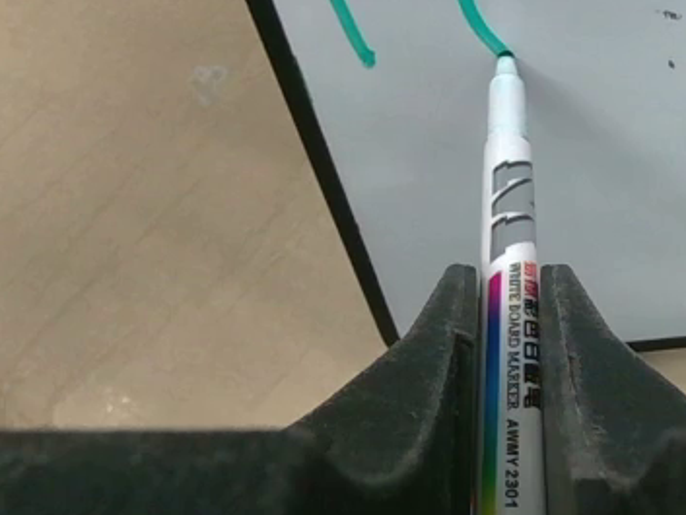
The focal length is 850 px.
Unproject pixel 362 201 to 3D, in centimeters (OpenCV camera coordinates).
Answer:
(0.6, -1.6, 24.0)

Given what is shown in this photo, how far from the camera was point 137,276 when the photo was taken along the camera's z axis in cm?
34.0

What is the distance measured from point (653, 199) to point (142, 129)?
206mm

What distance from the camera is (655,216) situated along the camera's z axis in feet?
0.741

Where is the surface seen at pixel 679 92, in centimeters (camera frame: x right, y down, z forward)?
(8.2, -4.0, 19.4)

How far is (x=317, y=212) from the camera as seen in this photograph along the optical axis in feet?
1.065

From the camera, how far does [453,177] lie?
22.7 cm

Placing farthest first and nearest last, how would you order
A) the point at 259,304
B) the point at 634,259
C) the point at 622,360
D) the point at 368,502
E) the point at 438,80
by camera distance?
the point at 259,304 → the point at 634,259 → the point at 438,80 → the point at 622,360 → the point at 368,502

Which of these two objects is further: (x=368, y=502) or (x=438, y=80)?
(x=438, y=80)

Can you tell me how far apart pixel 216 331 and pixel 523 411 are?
0.225 m

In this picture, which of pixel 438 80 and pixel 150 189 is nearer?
pixel 438 80

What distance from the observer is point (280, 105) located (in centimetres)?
33.3

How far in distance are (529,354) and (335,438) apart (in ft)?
0.180

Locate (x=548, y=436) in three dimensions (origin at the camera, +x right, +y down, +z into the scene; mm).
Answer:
(26, 23, 105)

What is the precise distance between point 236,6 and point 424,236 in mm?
148

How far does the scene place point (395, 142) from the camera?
0.727 feet

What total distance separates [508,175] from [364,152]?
0.243 feet

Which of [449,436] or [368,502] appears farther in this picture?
[449,436]

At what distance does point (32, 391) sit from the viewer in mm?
347

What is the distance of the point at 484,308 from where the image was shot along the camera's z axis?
136 millimetres

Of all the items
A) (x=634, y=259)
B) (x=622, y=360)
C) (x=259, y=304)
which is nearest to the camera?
(x=622, y=360)

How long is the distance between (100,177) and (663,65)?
0.231 metres

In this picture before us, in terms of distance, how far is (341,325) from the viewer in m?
0.318
